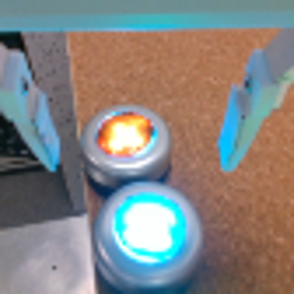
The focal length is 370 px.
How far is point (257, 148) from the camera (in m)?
0.310
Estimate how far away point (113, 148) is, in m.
0.257
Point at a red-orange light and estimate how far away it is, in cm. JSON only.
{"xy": [124, 134], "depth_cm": 26.2}
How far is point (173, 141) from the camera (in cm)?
31.4
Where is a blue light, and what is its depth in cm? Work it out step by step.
Pixel: (148, 229)
Edge pixels: (113, 227), (183, 227)
Apparent size = 183 - 113 = 70 px
Real size: about 4.2 cm
Distance from the camera = focal length * real size / apparent size = 370 * 4.2 / 70 = 22.2 cm
